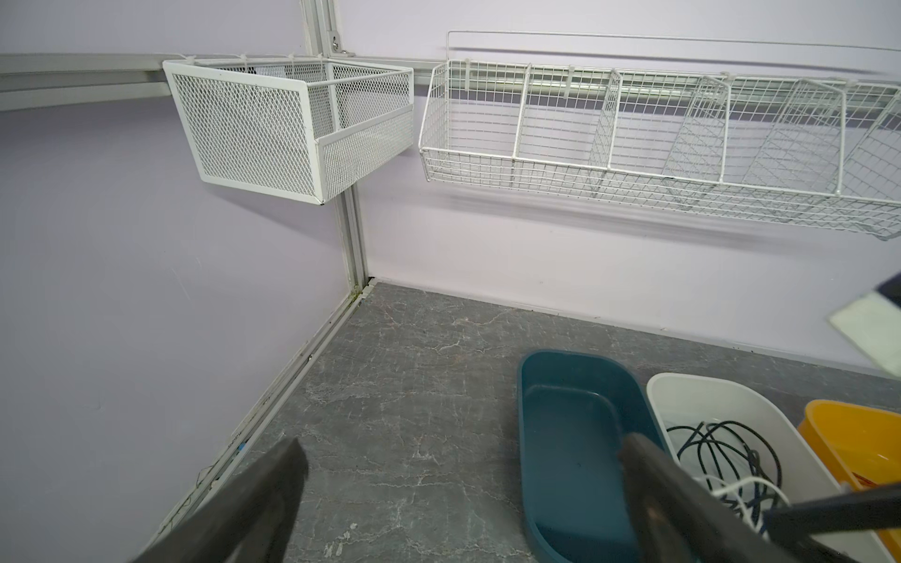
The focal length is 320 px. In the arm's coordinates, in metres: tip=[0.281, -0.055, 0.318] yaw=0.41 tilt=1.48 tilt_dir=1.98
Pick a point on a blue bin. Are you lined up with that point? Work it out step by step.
Blue bin: pixel (583, 403)
Going straight down, the gripper lands: below the picture
Gap right in the picture ≈ 0.210 m
Gap up in the picture ≈ 0.248 m
Picture right, in the arm's axes = (cos(yaw), sin(yaw)) = (cos(0.41), sin(0.41)) = (0.917, 0.399)
Picture up, in the arm's axes = (-sin(yaw), cos(yaw)) = (-0.399, 0.917)
Move = gap right * picture right + gap up * picture up = 0.210 * (0.917, 0.399) + 0.248 * (-0.399, 0.917) = (0.094, 0.311) m
New position = tip + move = (0.281, -0.055) + (0.094, 0.311) = (0.375, 0.256) m
Distance to move = sqrt(0.094^2 + 0.311^2) = 0.325 m
Lined up (within 0.02 m)? 0.325 >= 0.02, so no
